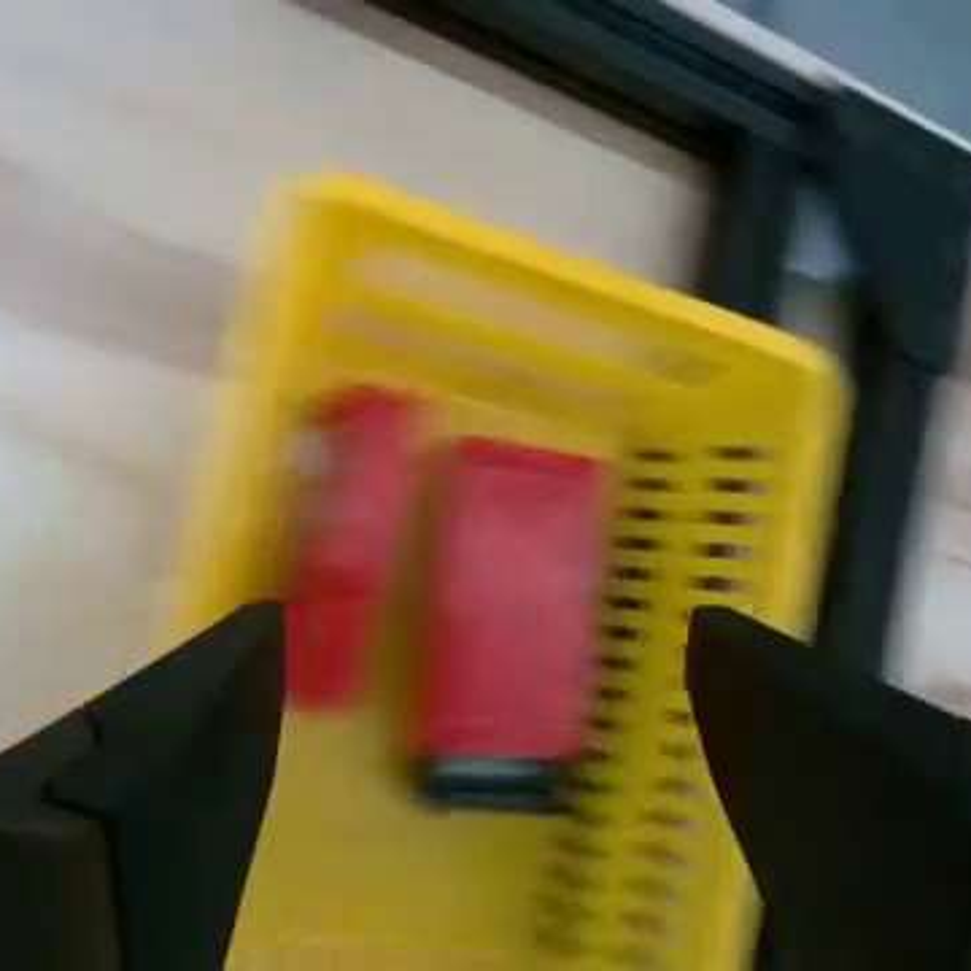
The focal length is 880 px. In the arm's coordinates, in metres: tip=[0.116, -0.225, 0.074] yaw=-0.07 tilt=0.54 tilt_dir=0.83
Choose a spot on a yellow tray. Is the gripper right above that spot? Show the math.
Yellow tray: pixel (705, 486)
Where the gripper would land: (375, 609)
Offset right in the picture ≈ 0.080 m
Offset up in the picture ≈ 0.024 m
Picture right, in the arm's axes = (cos(yaw), sin(yaw)) = (cos(-0.07), sin(-0.07)) = (0.998, -0.070)
Picture up, in the arm's axes = (-sin(yaw), cos(yaw)) = (0.070, 0.998)
Move = offset right × picture right + offset up × picture up = 0.080 × (0.998, -0.070) + 0.024 × (0.070, 0.998) = (0.082, 0.018) m
New position = tip + move = (0.116, -0.225) + (0.082, 0.018) = (0.198, -0.207) m
Length of the move = √(0.082² + 0.018²) = 0.084 m
Lined up (within 0.02 m)? 0.084 ≥ 0.02, so no
